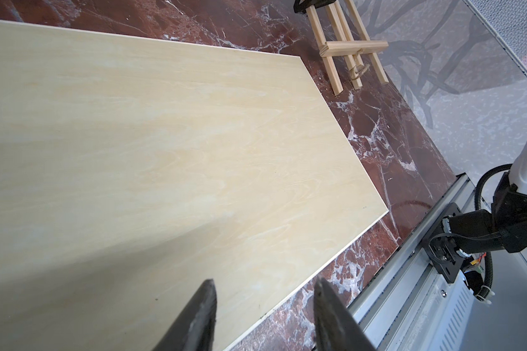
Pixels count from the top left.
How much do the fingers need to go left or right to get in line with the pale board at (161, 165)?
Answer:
0.092 m left
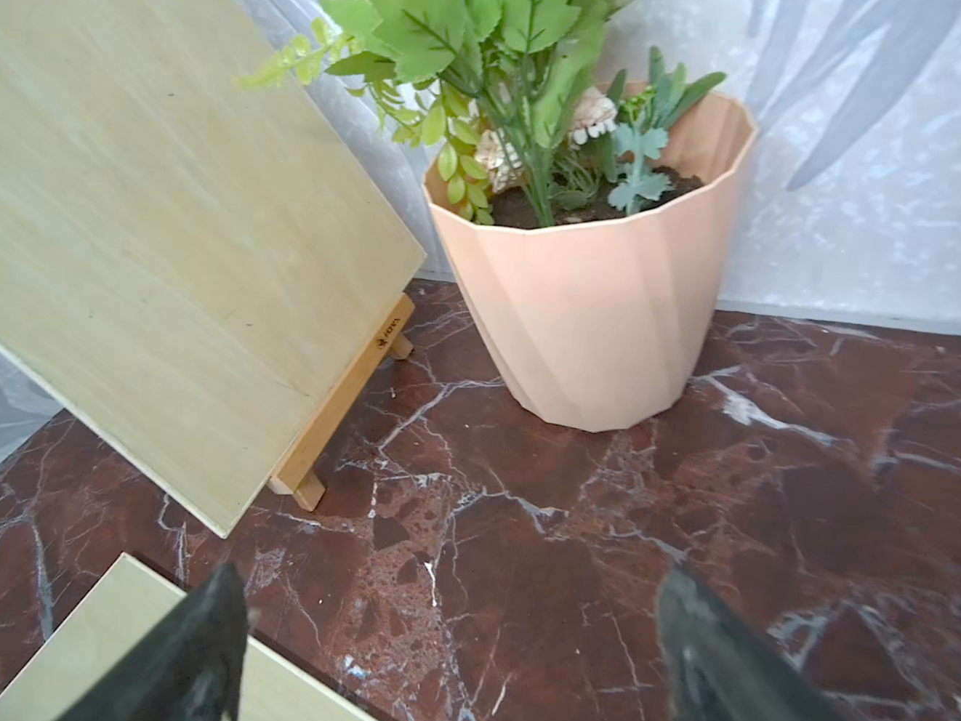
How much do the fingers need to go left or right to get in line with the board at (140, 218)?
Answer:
0.206 m left
